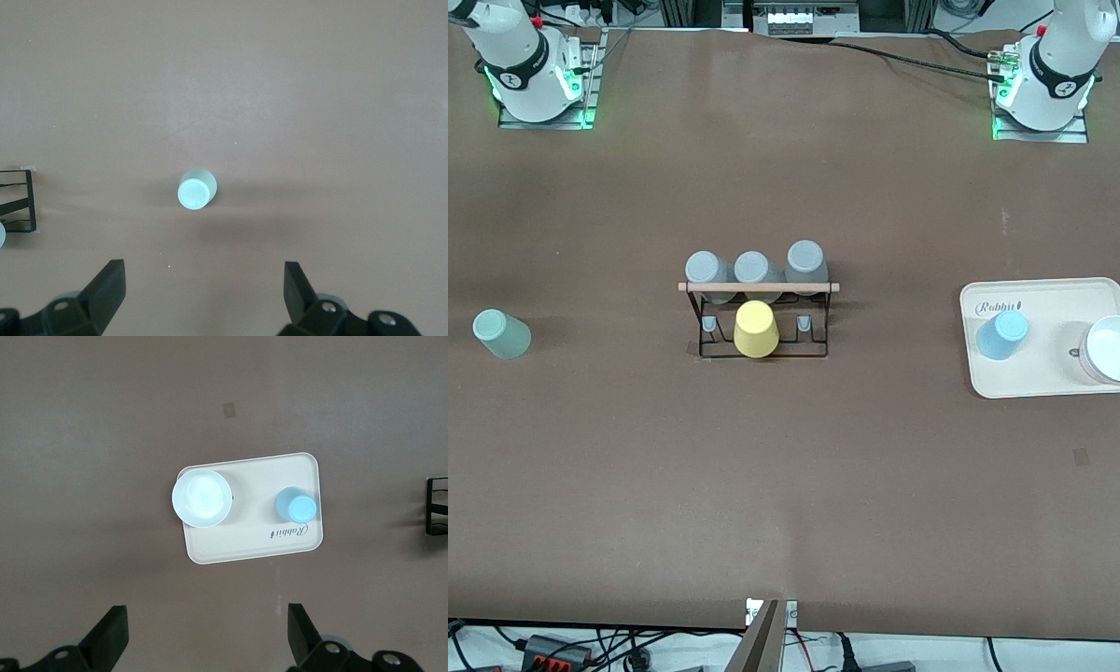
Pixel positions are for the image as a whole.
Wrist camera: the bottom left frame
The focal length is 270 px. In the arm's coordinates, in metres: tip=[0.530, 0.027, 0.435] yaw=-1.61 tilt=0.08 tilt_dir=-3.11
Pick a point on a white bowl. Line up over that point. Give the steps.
White bowl: at (201, 498)
Going straight down, the gripper lands at: (220, 503)
Error right in the picture ≈ -0.038 m
Error up in the picture ≈ 0.012 m
Picture right, in the arm's axes = (cos(yaw), sin(yaw)) = (cos(-1.61), sin(-1.61)) = (-0.039, -0.999)
Picture up, in the arm's axes = (-sin(yaw), cos(yaw)) = (0.999, -0.039)
Move = error right · picture right + error up · picture up = -0.038 · (-0.039, -0.999) + 0.012 · (0.999, -0.039) = (0.013, 0.037) m
Goal = tip + move = (0.530, 0.027) + (0.013, 0.037) = (0.543, 0.064) m
Distance to move = √(0.013² + 0.037²) = 0.039 m
Lined up before moving (within 0.02 m)? 0.039 ≥ 0.02, so no
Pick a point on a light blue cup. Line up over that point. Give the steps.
Light blue cup: at (294, 505)
Going straight down, the gripper lands at: (220, 503)
Error right in the picture ≈ 0.143 m
Error up in the picture ≈ 0.003 m
Picture right, in the arm's axes = (cos(yaw), sin(yaw)) = (cos(-1.61), sin(-1.61)) = (-0.039, -0.999)
Picture up, in the arm's axes = (-sin(yaw), cos(yaw)) = (0.999, -0.039)
Move = error right · picture right + error up · picture up = 0.143 · (-0.039, -0.999) + 0.003 · (0.999, -0.039) = (-0.003, -0.143) m
Goal = tip + move = (0.530, 0.027) + (-0.003, -0.143) = (0.527, -0.116) m
Distance to move = √((-0.003)² + (-0.143)²) = 0.143 m
Lined up before moving (within 0.02 m)? 0.143 ≥ 0.02, so no
